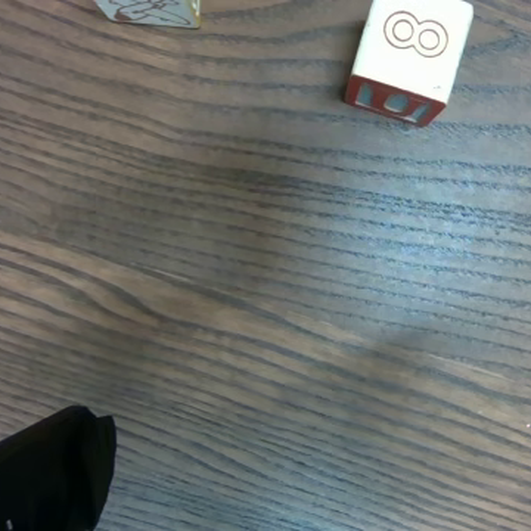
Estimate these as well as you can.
> You're trying to reach the figure-eight cube. Move left or right? Answer in a sentence.
To reach the figure-eight cube, the hand has to go right.
> How far is the figure-eight cube in front of your fingers, counting only the gripper's forward direction? Answer in a sentence.
Projected onto the approach axis, the distance from the fingertips to the figure-eight cube comes to 8.4cm.
